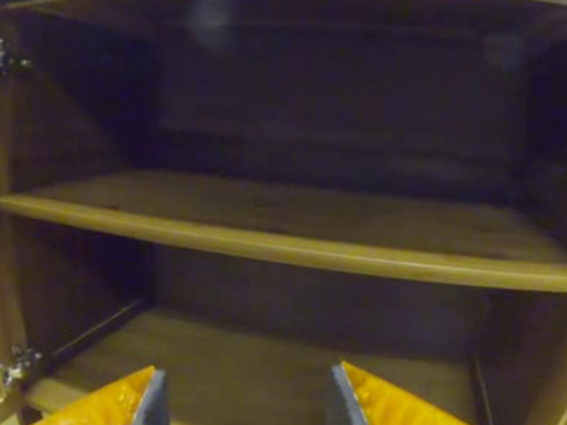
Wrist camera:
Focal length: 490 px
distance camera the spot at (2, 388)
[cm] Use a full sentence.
The spot at (2, 388) lies at roughly 46.9 cm from the camera.

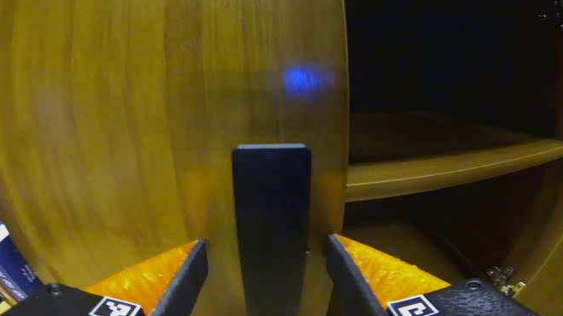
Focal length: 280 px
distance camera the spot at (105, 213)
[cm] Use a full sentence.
The spot at (105, 213) lies at roughly 14.5 cm from the camera.

